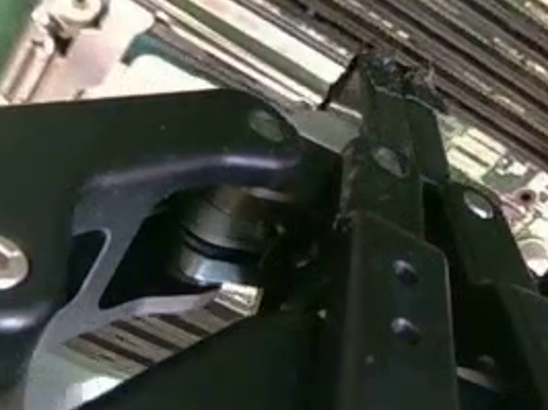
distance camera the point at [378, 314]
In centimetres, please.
~8.2 centimetres
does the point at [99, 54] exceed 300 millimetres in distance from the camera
Nope
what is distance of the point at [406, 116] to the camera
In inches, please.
~5.3 inches
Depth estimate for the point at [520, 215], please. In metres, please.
~0.201 metres
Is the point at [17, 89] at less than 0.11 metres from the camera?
Nope
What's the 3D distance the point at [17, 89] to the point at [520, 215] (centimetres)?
~12.2 centimetres
